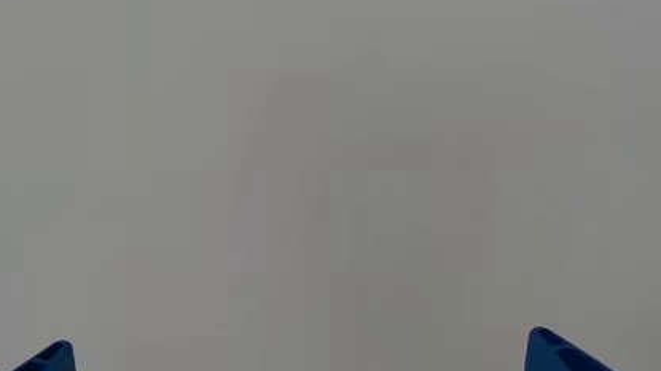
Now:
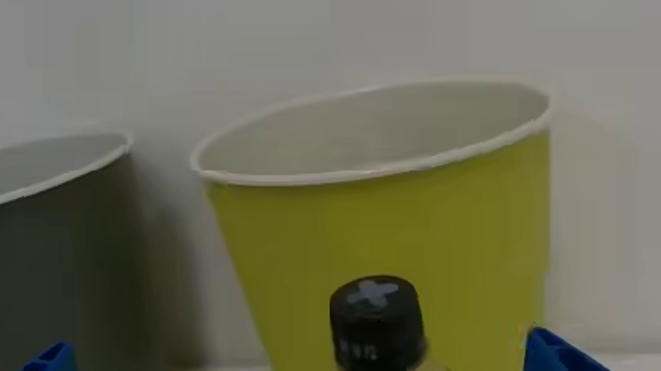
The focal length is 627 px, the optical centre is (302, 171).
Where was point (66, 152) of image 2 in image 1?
out of view
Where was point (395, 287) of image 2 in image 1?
out of view
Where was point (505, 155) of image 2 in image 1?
out of view
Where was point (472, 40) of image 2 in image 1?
out of view
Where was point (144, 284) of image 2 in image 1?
out of view
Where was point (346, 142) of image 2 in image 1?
out of view
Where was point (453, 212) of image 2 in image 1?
out of view
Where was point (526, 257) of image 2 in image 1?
out of view
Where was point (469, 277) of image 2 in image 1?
out of view
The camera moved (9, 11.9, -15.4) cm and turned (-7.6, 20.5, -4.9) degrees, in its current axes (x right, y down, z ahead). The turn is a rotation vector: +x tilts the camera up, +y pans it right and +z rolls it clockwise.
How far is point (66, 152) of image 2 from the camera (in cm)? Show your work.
Match in image 1: out of view, so can't triangulate
Depth by eye ≈ 49.8 cm
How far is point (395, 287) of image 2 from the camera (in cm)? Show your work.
Match in image 1: out of view, so can't triangulate
Depth by eye ≈ 21.0 cm
